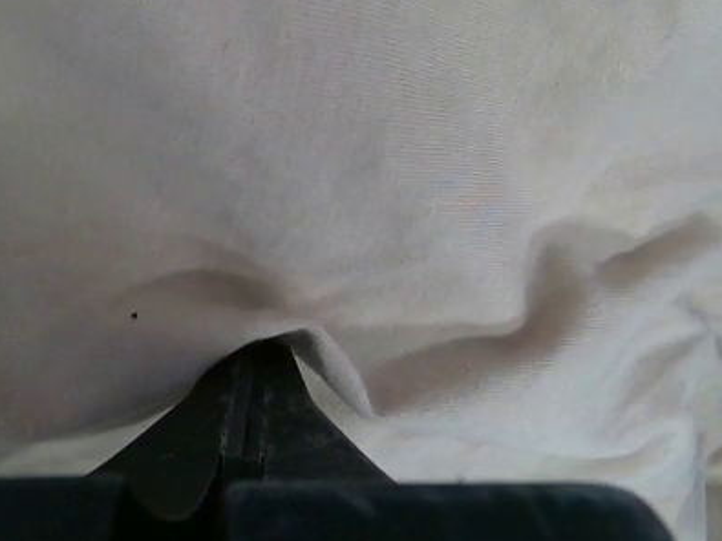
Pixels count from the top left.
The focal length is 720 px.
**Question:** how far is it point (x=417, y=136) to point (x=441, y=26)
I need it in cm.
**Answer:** 1.9

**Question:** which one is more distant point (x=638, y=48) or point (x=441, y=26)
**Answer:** point (x=638, y=48)

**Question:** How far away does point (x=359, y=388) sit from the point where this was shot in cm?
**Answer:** 15.2

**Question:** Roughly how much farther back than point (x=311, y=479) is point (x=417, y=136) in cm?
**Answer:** 5.1

